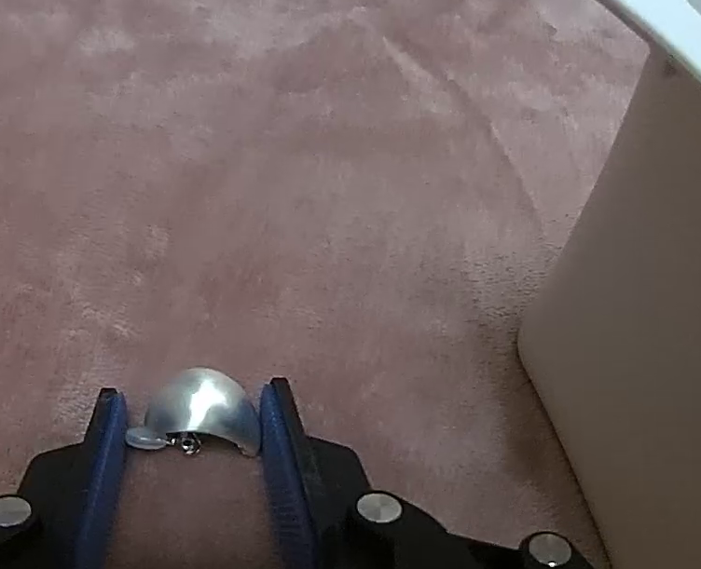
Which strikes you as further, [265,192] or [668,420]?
[265,192]

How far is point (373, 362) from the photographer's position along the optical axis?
0.424ft

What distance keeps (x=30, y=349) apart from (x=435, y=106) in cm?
13.9

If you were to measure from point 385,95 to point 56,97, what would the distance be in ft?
0.338

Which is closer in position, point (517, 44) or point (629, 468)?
point (629, 468)

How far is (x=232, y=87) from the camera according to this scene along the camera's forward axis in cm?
16.9

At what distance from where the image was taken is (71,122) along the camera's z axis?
0.474 feet

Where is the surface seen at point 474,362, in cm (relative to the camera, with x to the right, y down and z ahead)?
(3.0, 1.8, 13.4)

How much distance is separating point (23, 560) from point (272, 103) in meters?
0.142

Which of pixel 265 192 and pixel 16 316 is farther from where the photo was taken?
pixel 265 192

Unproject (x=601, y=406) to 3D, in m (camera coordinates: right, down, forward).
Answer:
(0.053, 0.025, 0.109)

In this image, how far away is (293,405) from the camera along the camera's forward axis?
11.0 cm

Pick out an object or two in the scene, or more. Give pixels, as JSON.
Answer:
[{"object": "white open box", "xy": [691, 308]}]

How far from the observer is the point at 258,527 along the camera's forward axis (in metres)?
0.106

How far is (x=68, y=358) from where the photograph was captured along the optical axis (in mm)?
115

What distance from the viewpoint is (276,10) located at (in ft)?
0.645

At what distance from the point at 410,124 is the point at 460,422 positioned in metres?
0.092

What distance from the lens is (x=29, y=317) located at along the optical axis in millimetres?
116
